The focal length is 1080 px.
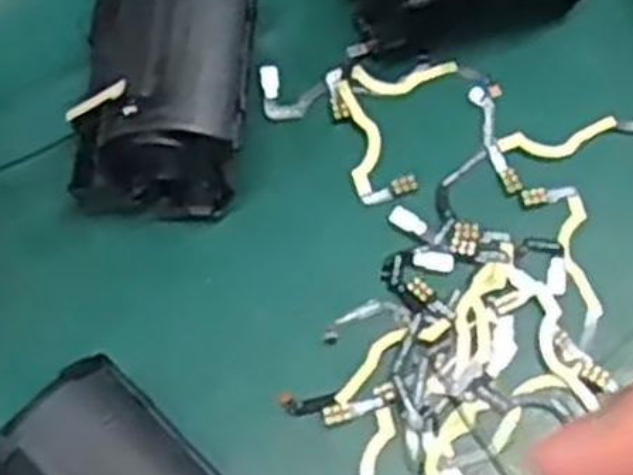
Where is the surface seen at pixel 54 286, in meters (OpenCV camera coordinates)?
(-0.075, 0.014, 0.315)

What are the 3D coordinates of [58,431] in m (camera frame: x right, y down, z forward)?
(-0.060, 0.046, 0.260)

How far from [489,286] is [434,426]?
0.143ft

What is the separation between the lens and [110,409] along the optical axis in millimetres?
264

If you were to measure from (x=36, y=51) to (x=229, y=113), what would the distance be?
80 mm

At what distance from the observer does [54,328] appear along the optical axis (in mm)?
311

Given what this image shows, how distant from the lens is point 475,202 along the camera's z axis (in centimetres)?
32.1

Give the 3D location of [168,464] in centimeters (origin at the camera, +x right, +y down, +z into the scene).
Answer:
(-3.5, 5.3, 25.9)

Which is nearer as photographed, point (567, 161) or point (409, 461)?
point (409, 461)

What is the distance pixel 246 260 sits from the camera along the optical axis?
0.32m

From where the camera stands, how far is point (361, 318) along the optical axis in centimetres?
30.9

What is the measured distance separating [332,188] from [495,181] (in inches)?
1.94

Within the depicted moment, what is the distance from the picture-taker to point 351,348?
1.000ft

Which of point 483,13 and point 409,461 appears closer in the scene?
point 409,461

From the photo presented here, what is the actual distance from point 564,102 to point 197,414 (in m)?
0.15

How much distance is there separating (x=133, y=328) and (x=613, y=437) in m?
0.18

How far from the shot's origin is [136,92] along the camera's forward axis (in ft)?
0.97

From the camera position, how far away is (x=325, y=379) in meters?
0.30

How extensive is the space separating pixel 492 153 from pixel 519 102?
0.02 meters

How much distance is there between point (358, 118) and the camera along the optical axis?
332 mm

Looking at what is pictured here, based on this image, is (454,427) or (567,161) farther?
(567,161)
